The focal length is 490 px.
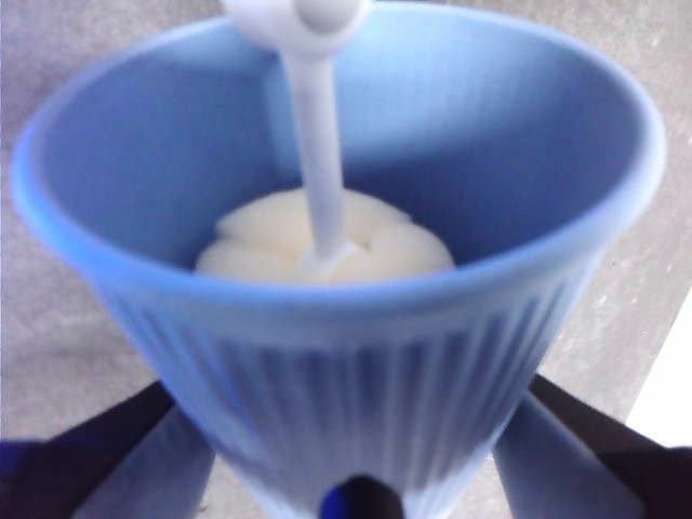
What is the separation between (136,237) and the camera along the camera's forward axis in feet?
0.27

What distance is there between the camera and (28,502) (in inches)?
2.10

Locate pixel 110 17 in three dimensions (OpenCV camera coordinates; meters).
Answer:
(-0.062, -0.061, 0.124)

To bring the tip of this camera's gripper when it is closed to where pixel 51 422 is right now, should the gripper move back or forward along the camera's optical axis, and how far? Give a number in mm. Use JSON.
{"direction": "forward", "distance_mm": 27}

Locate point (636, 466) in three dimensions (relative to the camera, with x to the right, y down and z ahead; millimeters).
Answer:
(34, 25, 59)

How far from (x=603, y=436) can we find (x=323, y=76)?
0.220 ft

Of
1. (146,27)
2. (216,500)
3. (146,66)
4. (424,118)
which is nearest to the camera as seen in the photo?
(216,500)

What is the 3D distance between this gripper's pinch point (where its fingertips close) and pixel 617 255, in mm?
386

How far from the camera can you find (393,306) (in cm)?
4.8

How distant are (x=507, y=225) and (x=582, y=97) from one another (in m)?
0.03

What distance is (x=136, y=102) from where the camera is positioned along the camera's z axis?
8.5 cm

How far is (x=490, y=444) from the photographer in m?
0.09

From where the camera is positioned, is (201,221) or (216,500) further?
(201,221)

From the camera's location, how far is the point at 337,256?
8.6cm

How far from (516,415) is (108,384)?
0.14 m

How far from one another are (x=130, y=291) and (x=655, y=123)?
0.220 feet

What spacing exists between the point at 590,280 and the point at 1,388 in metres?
0.41

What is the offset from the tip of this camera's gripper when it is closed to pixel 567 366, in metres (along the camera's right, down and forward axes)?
(0.207, 0.080, 0.344)

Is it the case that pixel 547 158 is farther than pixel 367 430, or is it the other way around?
pixel 547 158

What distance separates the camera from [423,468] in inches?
2.85

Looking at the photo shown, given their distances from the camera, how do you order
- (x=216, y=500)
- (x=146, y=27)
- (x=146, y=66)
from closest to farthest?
(x=216, y=500) → (x=146, y=66) → (x=146, y=27)

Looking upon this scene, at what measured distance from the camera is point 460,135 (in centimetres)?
10.4

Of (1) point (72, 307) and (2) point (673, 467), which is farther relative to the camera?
(1) point (72, 307)

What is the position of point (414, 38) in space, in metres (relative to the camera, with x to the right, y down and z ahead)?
(0.012, -0.044, 0.098)

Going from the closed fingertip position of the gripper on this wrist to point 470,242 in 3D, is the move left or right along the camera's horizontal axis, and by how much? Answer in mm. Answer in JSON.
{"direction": "right", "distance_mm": 27}

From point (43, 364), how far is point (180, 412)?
0.295 ft

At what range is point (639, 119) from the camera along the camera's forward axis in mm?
65
